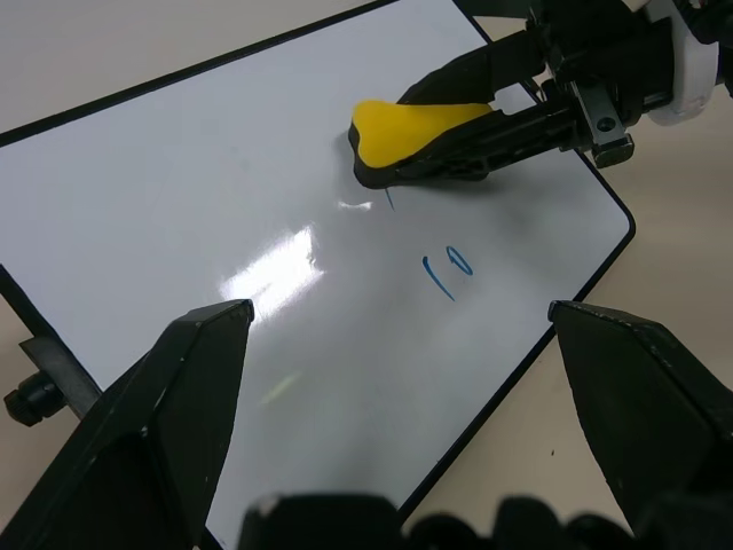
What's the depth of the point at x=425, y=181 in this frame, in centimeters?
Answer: 22.7 cm.
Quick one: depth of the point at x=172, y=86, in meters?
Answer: 0.193 m.
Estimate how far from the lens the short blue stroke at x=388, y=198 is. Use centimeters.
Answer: 21.6 cm.
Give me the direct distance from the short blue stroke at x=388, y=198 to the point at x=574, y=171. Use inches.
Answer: 5.2 in.
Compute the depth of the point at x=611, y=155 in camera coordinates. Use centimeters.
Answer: 16.0 cm.
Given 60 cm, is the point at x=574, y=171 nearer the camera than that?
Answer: Yes.
